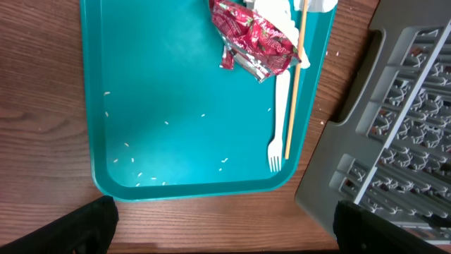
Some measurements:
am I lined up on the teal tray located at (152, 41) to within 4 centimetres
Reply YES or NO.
NO.

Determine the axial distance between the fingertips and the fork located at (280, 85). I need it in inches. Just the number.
9.8

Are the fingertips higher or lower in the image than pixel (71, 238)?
Higher.

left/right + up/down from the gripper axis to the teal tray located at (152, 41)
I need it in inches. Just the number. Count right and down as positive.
-3.3, -1.8

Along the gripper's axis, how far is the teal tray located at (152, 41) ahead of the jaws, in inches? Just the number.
8.2

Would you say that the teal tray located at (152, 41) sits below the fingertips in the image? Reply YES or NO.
NO.

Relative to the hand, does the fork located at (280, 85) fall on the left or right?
right

